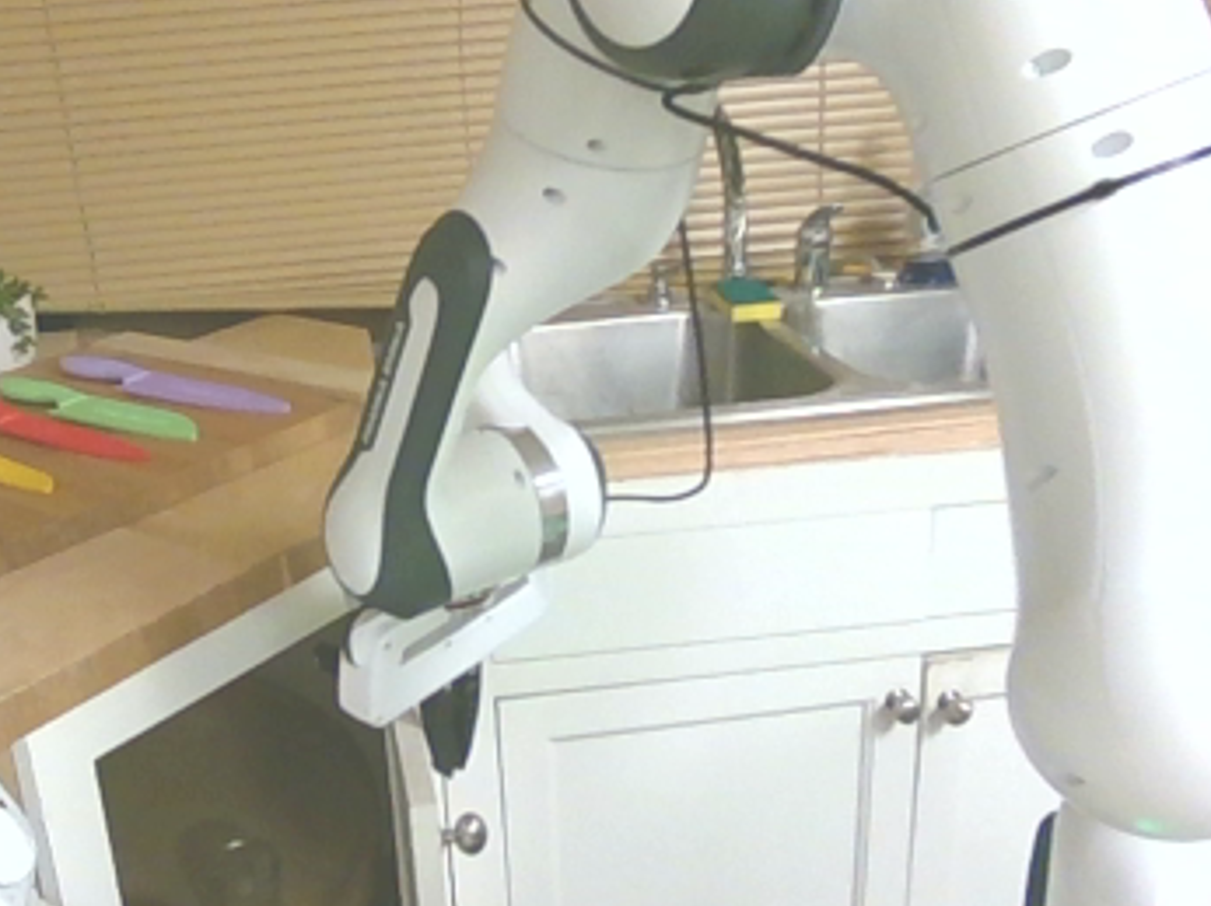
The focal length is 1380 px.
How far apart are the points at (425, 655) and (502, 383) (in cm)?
21.0
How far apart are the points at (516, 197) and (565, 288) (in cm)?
5.3
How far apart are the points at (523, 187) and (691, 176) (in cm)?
8.8
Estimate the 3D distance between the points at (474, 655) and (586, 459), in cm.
22.2
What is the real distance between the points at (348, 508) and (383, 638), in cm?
14.8
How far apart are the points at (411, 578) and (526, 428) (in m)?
0.131
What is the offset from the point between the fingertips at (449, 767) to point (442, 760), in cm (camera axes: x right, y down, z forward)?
-0.5, -0.8, -1.3
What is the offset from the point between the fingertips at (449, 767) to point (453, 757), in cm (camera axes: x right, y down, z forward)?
0.2, -1.2, -2.2
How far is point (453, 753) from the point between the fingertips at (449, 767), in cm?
2.8
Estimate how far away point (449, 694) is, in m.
1.017
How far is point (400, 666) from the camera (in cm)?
95.4
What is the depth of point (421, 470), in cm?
76.1
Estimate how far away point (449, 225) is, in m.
0.719
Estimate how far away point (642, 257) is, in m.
0.727
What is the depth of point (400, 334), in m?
0.753
